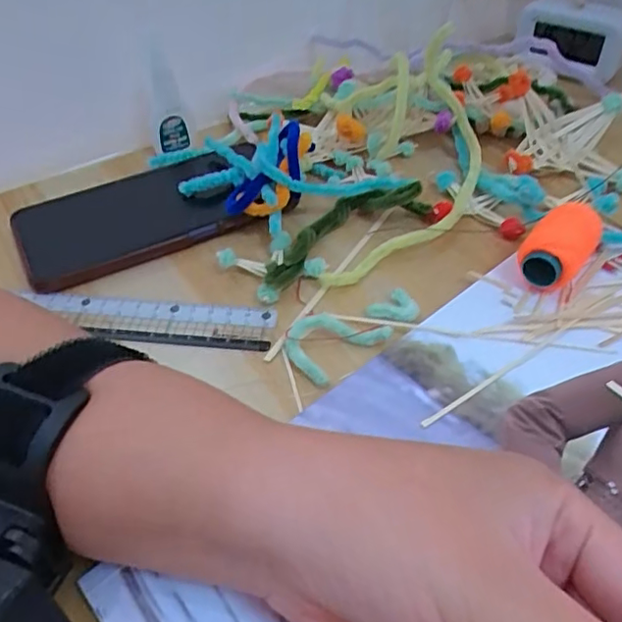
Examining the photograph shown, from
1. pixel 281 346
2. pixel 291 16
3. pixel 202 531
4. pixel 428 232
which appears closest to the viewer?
pixel 202 531

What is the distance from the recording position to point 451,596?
134 millimetres

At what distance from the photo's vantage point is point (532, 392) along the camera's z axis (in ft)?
0.866

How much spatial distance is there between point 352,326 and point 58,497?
0.162 meters

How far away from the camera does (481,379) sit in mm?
267

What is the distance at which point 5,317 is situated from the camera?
8.31 inches

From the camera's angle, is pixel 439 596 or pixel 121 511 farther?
pixel 121 511

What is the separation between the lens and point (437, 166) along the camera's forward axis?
41.3 cm

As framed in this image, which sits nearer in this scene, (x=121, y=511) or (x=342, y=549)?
(x=342, y=549)

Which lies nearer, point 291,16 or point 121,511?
point 121,511

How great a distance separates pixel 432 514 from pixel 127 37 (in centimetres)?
32.2

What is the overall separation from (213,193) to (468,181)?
6.43 inches

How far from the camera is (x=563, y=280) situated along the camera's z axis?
0.976 ft

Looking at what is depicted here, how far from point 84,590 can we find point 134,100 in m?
0.398

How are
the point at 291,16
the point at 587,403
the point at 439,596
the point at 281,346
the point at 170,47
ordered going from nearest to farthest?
1. the point at 439,596
2. the point at 587,403
3. the point at 281,346
4. the point at 170,47
5. the point at 291,16

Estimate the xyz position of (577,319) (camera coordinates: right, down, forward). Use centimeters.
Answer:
(13.2, 0.4, 29.0)

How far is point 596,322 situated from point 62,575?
0.844ft

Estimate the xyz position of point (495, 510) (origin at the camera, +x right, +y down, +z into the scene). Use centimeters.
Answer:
(4.8, 5.2, 15.2)

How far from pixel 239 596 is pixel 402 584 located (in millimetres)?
87

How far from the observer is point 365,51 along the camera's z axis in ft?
1.535

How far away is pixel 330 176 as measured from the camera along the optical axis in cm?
38.9

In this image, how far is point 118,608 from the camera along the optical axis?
0.198 m

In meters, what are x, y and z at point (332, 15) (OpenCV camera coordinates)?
(0.017, -0.235, 0.465)
